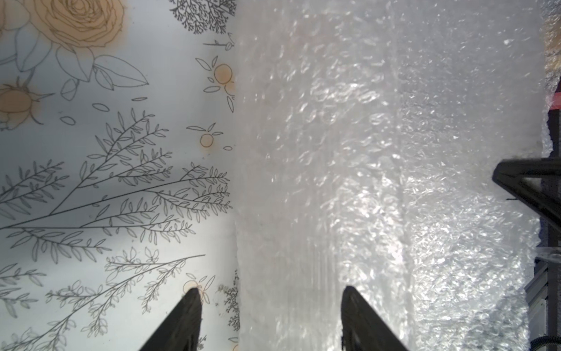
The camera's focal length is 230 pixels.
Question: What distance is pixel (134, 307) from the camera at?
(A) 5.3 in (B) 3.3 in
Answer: A

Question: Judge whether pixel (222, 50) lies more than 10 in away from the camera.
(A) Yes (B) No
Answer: B

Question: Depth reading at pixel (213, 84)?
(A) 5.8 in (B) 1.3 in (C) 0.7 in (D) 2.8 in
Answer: A

